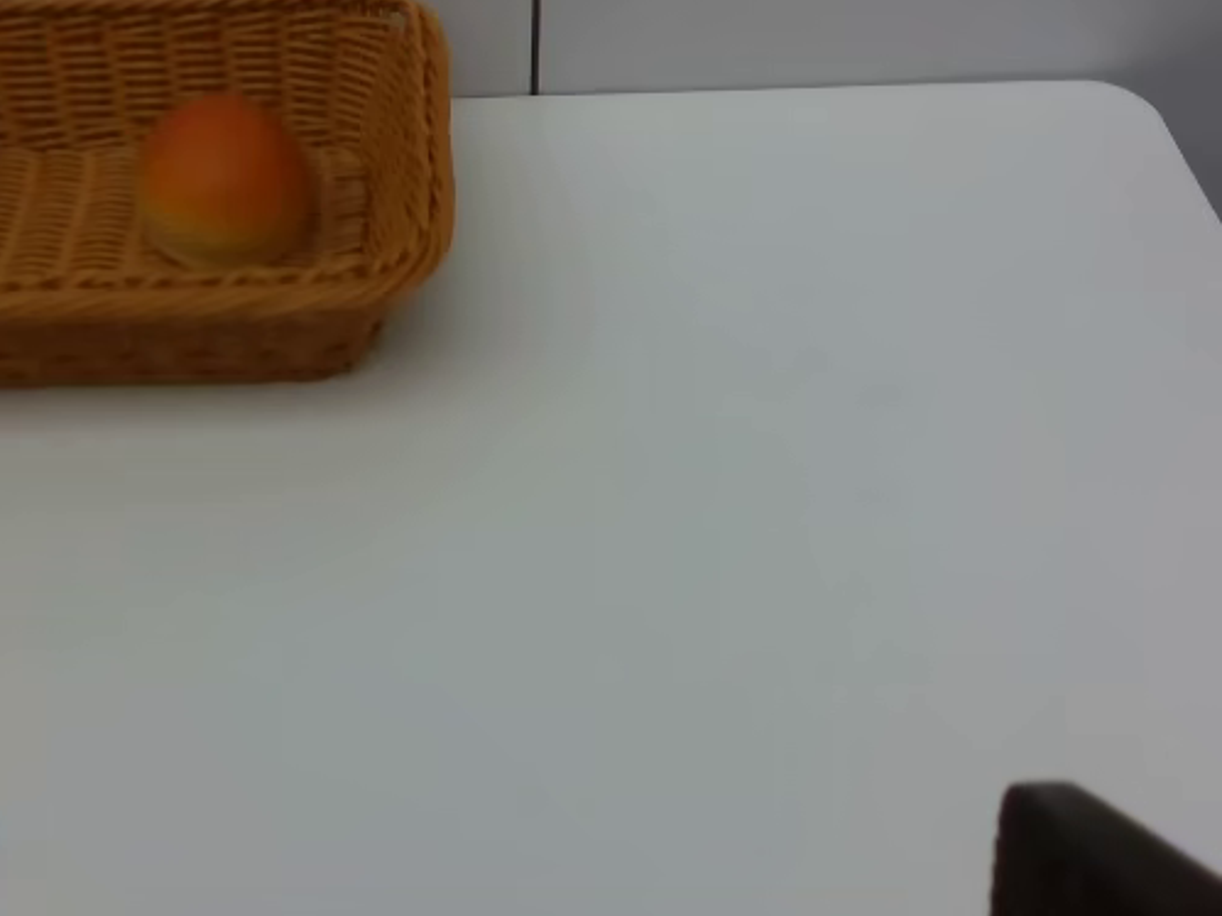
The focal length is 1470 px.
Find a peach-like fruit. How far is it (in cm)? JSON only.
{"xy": [224, 170], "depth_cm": 54.1}
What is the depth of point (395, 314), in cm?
56.9
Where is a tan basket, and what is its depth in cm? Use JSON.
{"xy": [1, 194], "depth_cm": 61.0}
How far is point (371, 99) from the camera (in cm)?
61.8
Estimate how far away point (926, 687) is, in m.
0.44
